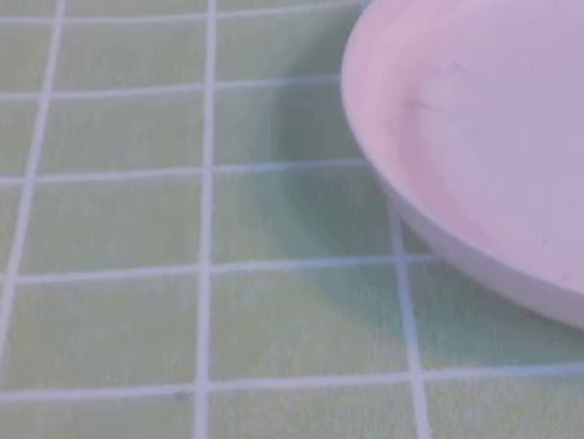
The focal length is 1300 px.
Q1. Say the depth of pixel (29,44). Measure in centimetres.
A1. Roughly 40.6 cm.

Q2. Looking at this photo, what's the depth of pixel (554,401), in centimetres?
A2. 28.2 cm or so.

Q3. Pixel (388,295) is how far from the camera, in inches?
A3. Estimated at 12.2 in.

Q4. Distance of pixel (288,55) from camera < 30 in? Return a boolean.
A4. True

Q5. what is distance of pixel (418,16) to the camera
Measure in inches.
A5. Looks like 15.2 in.

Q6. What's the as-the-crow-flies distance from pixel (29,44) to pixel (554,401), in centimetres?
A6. I get 20.8 cm.

